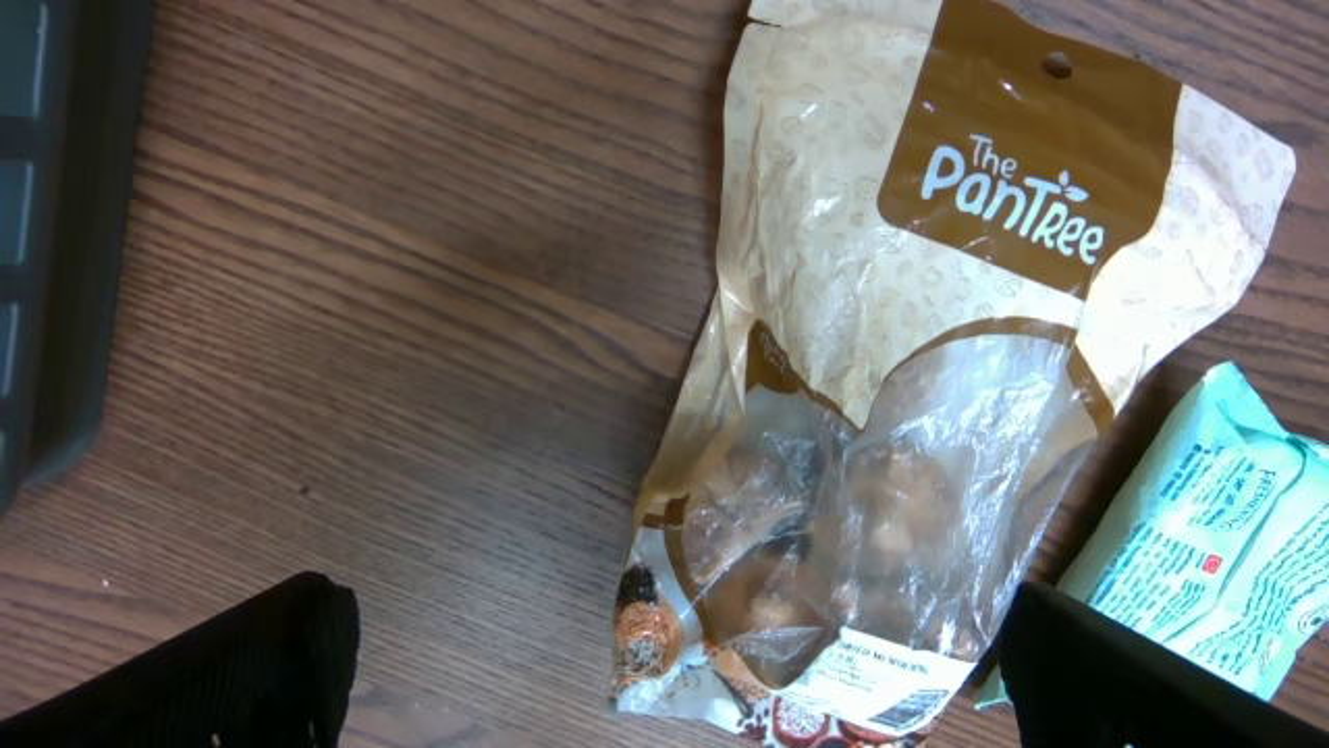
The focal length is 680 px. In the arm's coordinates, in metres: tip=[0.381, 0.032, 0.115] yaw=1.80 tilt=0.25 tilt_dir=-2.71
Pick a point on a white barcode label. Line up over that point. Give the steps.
White barcode label: at (883, 684)
Where the gripper would land: (682, 410)
Offset right in the picture ≈ 0.059 m
Offset up in the picture ≈ -0.069 m
Picture right, in the arm's axes = (cos(yaw), sin(yaw)) = (cos(1.80), sin(1.80)) = (-0.227, 0.974)
Picture up, in the arm's axes = (-sin(yaw), cos(yaw)) = (-0.974, -0.227)
Move = offset right * picture right + offset up * picture up = 0.059 * (-0.227, 0.974) + (-0.069) * (-0.974, -0.227) = (0.054, 0.073) m
Target = tip + move = (0.381, 0.032) + (0.054, 0.073) = (0.435, 0.105) m
Distance to move = sqrt(0.054^2 + 0.073^2) = 0.091 m
Lined up to begin with (within 0.02 m)? 0.091 >= 0.02, so no
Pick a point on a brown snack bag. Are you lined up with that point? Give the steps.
Brown snack bag: at (1004, 204)
Where the gripper would land: (682, 410)
Offset right in the picture ≈ 0.077 m
Offset up in the picture ≈ 0.060 m
Picture right, in the arm's axes = (cos(yaw), sin(yaw)) = (cos(1.80), sin(1.80)) = (-0.227, 0.974)
Picture up, in the arm's axes = (-sin(yaw), cos(yaw)) = (-0.974, -0.227)
Move = offset right * picture right + offset up * picture up = 0.077 * (-0.227, 0.974) + 0.060 * (-0.974, -0.227) = (-0.076, 0.061) m
Target = tip + move = (0.381, 0.032) + (-0.076, 0.061) = (0.305, 0.093) m
Distance to move = sqrt((-0.076)^2 + 0.061^2) = 0.097 m
Lined up (within 0.02 m)? 0.097 >= 0.02, so no
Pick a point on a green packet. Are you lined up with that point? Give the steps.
Green packet: at (1201, 564)
Where the gripper would land: (682, 410)
Offset right in the picture ≈ 0.148 m
Offset up in the picture ≈ -0.036 m
Picture right, in the arm's axes = (cos(yaw), sin(yaw)) = (cos(1.80), sin(1.80)) = (-0.227, 0.974)
Picture up, in the arm's axes = (-sin(yaw), cos(yaw)) = (-0.974, -0.227)
Move = offset right * picture right + offset up * picture up = 0.148 * (-0.227, 0.974) + (-0.036) * (-0.974, -0.227) = (0.001, 0.152) m
Target = tip + move = (0.381, 0.032) + (0.001, 0.152) = (0.382, 0.184) m
Distance to move = sqrt(0.001^2 + 0.152^2) = 0.152 m
Lined up (within 0.02 m)? 0.152 >= 0.02, so no
